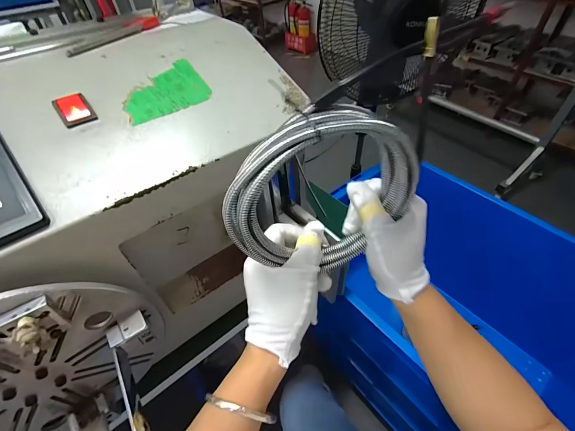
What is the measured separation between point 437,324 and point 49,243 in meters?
0.326

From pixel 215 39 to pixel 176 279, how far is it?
29.3 centimetres

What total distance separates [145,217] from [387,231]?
0.209 metres

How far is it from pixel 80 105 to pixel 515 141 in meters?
2.028

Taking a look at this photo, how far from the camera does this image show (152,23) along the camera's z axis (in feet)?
1.247

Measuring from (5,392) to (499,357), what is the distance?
0.448 meters

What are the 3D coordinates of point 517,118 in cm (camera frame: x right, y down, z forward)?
(146.9, -61.8, 181.1)

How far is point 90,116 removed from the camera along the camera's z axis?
275 millimetres

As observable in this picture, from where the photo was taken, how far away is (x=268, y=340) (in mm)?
236

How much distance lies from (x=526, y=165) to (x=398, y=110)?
3.386 ft

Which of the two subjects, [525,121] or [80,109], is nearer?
[80,109]

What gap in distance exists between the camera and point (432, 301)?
0.860 ft

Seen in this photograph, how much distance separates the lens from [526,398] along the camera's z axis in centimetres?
26.5

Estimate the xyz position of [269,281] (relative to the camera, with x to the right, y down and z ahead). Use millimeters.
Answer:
(-14, 55, 241)

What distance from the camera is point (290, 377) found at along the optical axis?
98.3 centimetres

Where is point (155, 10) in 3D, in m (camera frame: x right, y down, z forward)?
(-0.165, -0.257, 0.384)

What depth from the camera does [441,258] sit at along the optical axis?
1150 millimetres

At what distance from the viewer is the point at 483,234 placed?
94.3 centimetres

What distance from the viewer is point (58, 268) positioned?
0.771ft

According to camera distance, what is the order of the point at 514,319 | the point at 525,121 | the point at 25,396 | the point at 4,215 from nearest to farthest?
the point at 4,215
the point at 25,396
the point at 514,319
the point at 525,121

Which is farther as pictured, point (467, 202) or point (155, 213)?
point (467, 202)

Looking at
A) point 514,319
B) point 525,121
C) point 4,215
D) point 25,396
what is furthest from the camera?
point 525,121

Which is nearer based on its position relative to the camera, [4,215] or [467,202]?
[4,215]
